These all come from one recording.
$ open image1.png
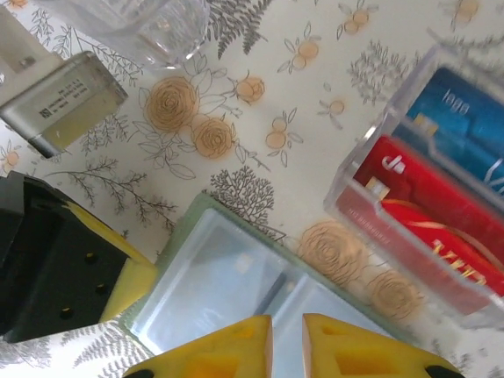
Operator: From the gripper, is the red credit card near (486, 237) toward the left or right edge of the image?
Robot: right
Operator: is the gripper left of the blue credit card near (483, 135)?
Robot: yes
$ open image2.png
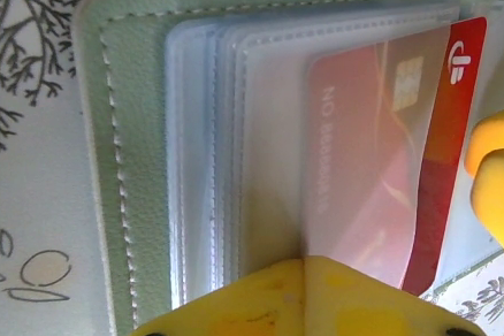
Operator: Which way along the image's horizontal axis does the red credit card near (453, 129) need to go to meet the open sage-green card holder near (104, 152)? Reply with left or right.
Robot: left
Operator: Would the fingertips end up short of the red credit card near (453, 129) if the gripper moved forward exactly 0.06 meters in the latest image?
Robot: no
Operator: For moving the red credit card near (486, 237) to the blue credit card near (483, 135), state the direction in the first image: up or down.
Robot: up
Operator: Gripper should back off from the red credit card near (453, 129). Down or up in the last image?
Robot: down
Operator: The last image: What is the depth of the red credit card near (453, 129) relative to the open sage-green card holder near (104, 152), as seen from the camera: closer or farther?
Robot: farther
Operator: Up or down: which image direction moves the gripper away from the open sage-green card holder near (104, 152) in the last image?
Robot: down
